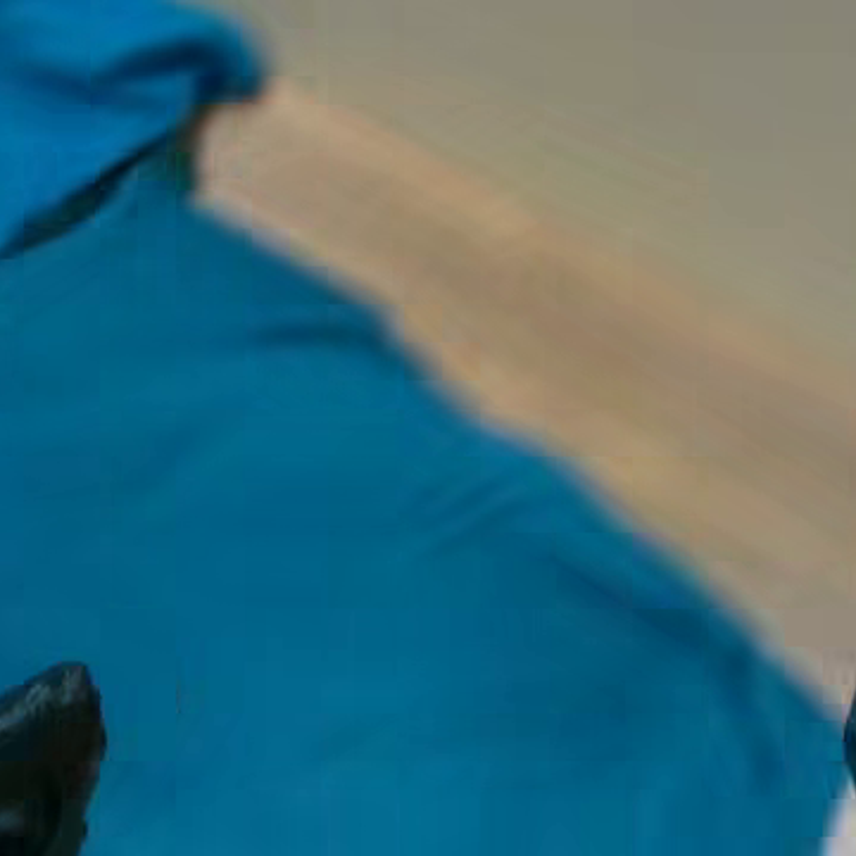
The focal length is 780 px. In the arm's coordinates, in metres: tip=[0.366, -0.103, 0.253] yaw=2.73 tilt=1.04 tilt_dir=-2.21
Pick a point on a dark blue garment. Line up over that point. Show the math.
Dark blue garment: at (139, 474)
Going straight down, the gripper lands at: (245, 825)
Offset right in the image ≈ -0.067 m
Offset up in the image ≈ 0.136 m
Image right, in the arm's axes = (cos(yaw), sin(yaw)) = (cos(2.73), sin(2.73)) = (-0.916, 0.400)
Image up, in the arm's axes = (-sin(yaw), cos(yaw)) = (-0.400, -0.916)
Move = offset right × image right + offset up × image up = -0.067 × (-0.916, 0.400) + 0.136 × (-0.400, -0.916) = (0.007, -0.151) m
New position = tip + move = (0.366, -0.103) + (0.007, -0.151) = (0.373, -0.254) m
Distance to move = √(0.007² + (-0.151)²) = 0.151 m
Lined up before moving (within 0.02 m)? 0.151 ≥ 0.02, so no
